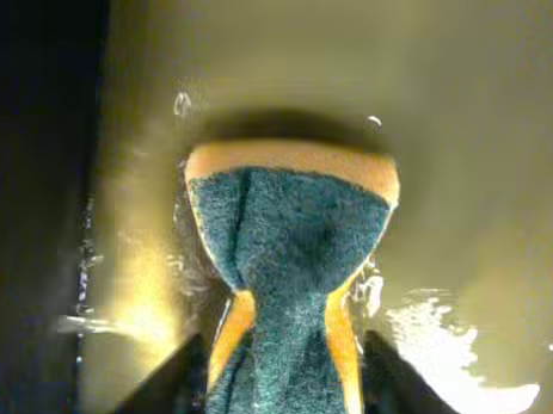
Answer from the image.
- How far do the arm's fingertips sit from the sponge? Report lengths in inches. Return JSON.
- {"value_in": 1.5}
